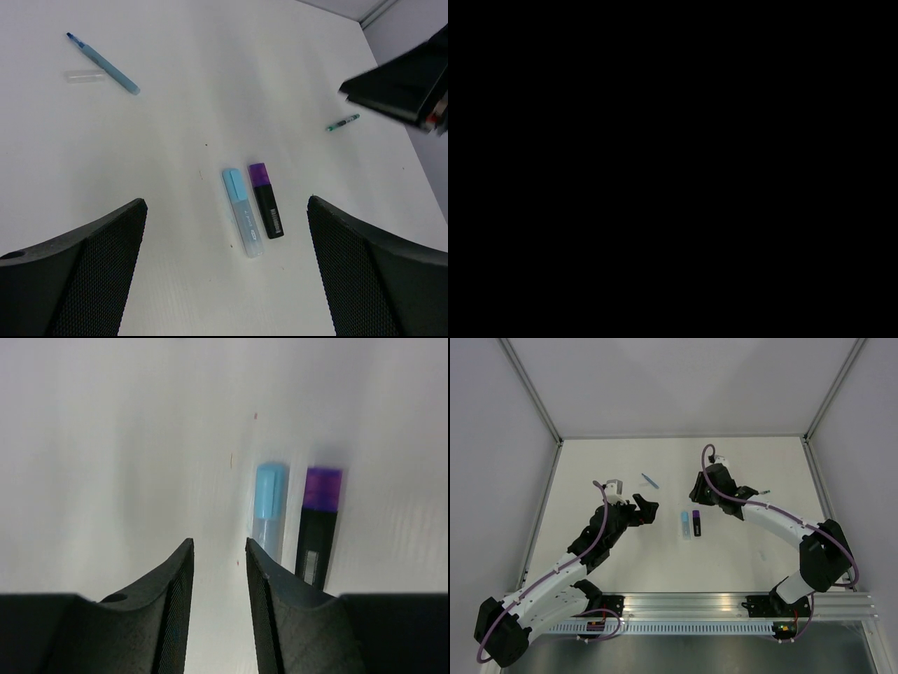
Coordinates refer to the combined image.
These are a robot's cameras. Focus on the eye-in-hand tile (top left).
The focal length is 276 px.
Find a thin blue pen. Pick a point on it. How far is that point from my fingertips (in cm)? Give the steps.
Where the fingertips would meet: at (224, 203), depth ≈ 14.9 cm
Thin blue pen: at (103, 63), depth ≈ 33.5 cm
Ahead = object depth - fingertip depth = 33.5 - 14.9 = 18.6 cm
Right of the fingertips ≈ -15.1 cm
Down from the fingertips ≈ -14.9 cm
Distance = √(ahead² + right² + down²) = √(18.6² + (-15.1)² + (-14.9)²) = 28.2 cm
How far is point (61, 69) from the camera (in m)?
0.314
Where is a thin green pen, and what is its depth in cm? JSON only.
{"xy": [343, 124], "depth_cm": 53.8}
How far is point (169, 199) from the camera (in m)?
0.324
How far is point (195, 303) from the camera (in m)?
0.299
